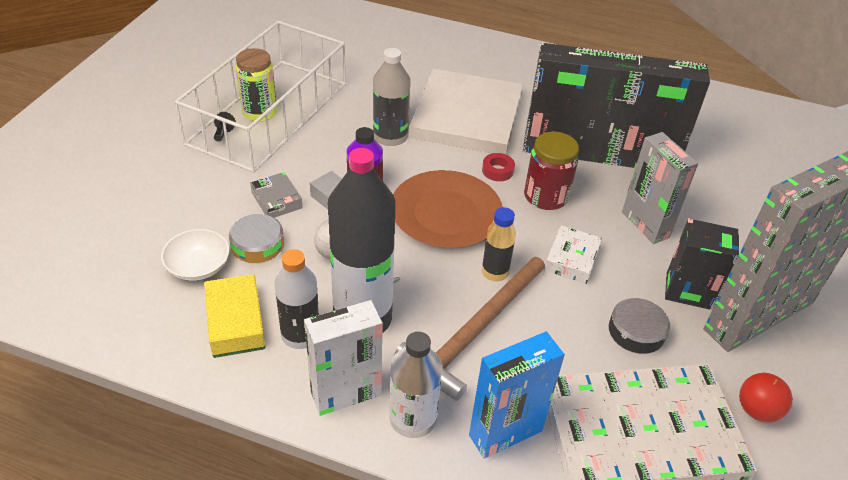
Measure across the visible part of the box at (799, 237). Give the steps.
Physical size ≈ 30.2 cm
Edges: (750, 339), (839, 155)
Size in the image = √((839 − 750)² + (339 − 155)²) = 204 px
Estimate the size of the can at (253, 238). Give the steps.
Physical size ≈ 8.4 cm
Edges: (229, 238), (283, 238)
Size in the image = 283 − 229 = 54 px
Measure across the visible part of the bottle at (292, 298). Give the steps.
Physical size ≈ 5.5 cm
Edges: (276, 300), (317, 297)
Size in the image = √((317 − 276)² + (300 − 297)²) = 41 px
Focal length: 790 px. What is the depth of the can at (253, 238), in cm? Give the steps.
Distance from the camera = focal length × physical size / size in the image = 790 × 8.4 / 54 = 122.9 cm
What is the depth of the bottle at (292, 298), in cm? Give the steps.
Distance from the camera = focal length × physical size / size in the image = 790 × 5.5 / 41 = 106.0 cm
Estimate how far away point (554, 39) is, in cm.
356.8
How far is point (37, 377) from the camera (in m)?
2.192
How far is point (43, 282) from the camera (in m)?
1.209
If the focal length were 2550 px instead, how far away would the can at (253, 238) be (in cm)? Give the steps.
Distance from the camera = focal length × physical size / size in the image = 2550 × 8.4 / 54 = 396.7 cm
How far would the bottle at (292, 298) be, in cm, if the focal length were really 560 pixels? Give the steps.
Distance from the camera = focal length × physical size / size in the image = 560 × 5.5 / 41 = 75.1 cm
